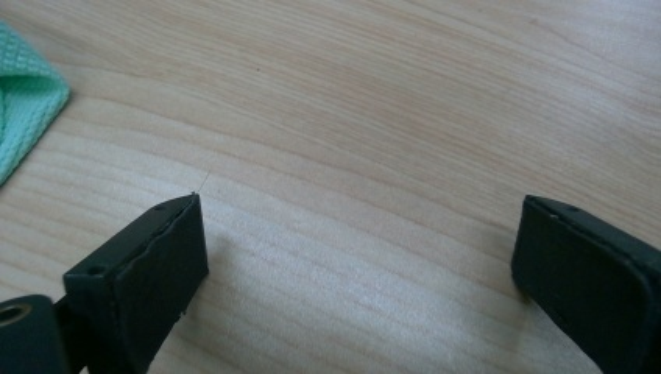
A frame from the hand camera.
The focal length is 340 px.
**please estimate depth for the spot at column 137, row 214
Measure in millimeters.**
Looks like 103 mm.

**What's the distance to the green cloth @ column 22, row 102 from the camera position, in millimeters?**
116 mm.

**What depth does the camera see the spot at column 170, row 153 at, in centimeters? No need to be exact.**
It's 11 cm away.

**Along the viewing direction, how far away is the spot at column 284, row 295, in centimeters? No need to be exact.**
9 cm from the camera.

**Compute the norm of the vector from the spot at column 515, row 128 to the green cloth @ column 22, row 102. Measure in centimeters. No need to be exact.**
It comes to 17 cm.

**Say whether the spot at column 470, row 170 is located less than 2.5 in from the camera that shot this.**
No

